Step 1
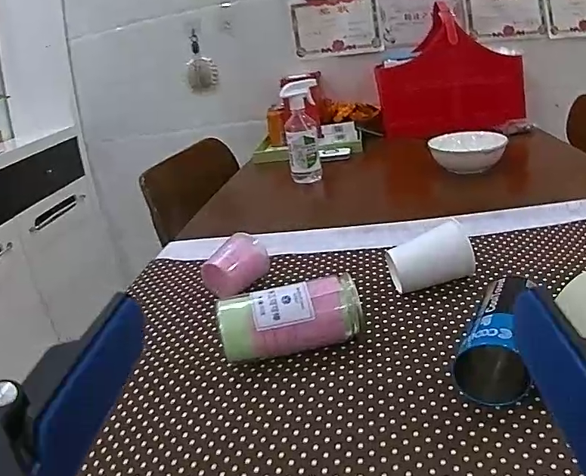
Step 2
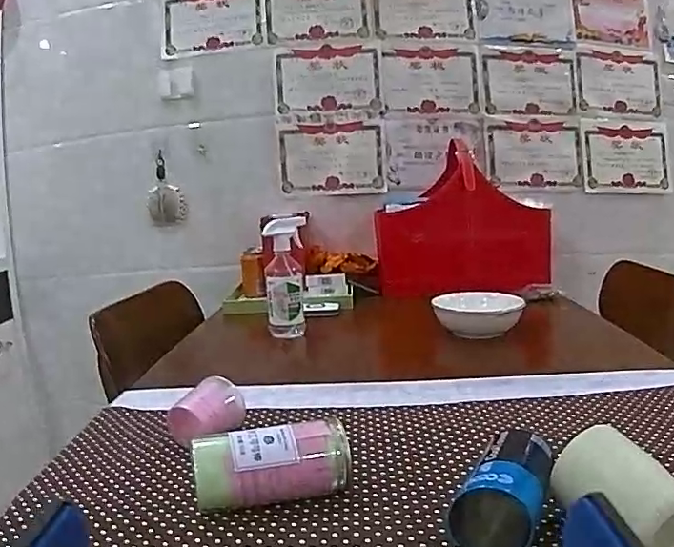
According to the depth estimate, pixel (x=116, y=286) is 159.3 centimeters from the camera.
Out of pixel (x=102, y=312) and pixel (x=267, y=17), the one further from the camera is pixel (x=267, y=17).
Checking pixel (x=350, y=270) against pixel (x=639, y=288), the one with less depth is pixel (x=639, y=288).
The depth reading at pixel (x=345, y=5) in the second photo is 145.5 centimeters.
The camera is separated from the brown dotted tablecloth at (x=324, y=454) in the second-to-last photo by 33.6 centimeters.
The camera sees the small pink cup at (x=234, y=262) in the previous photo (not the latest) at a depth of 56.9 centimeters.
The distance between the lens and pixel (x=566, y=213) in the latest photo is 151.7 centimeters.
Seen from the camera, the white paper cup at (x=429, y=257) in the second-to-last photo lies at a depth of 50.1 centimeters.
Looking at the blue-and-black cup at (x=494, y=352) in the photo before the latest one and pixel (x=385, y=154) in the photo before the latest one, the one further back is pixel (x=385, y=154) in the photo before the latest one.
